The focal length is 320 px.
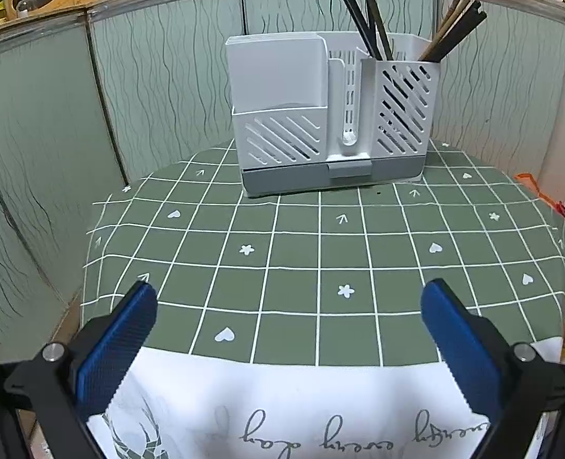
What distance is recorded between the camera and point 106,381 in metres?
0.072

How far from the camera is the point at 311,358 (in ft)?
0.755

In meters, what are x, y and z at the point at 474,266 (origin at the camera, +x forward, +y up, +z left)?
(0.279, -0.041, -0.191)

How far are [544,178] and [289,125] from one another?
903 mm

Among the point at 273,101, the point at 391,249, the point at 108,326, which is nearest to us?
the point at 108,326

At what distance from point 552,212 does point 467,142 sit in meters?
0.478

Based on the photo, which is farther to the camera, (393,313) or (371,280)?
(371,280)

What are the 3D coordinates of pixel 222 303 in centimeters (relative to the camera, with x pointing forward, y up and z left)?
(27.2, -6.5, 5.2)

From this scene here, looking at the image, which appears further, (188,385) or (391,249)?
(391,249)

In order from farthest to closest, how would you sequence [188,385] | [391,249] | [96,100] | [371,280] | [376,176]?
[96,100], [376,176], [391,249], [371,280], [188,385]

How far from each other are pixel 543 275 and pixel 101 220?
0.529 meters

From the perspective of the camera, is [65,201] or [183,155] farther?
[183,155]

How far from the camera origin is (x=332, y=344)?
23.7cm

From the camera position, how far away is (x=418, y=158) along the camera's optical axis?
37.5 cm

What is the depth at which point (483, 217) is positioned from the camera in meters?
0.332

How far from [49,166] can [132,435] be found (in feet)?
2.262

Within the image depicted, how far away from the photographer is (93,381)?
6.6 centimetres

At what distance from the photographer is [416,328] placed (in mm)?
238

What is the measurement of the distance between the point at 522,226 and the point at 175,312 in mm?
392

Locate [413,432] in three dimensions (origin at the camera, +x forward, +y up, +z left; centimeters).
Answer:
(17.4, -14.1, -8.7)

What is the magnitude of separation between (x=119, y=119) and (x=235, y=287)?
77.3cm

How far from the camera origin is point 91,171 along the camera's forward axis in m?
0.777

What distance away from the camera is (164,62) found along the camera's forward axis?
27.43 inches
